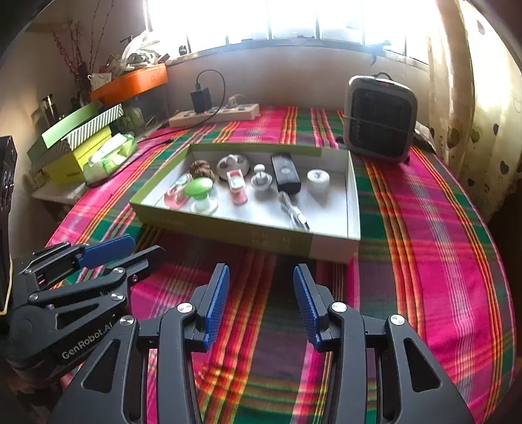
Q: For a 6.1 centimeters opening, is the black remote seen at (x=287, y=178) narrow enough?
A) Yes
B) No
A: A
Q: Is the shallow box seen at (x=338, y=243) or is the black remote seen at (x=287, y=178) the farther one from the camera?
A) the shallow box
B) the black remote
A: B
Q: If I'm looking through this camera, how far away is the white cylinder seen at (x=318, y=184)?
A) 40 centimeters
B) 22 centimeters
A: B
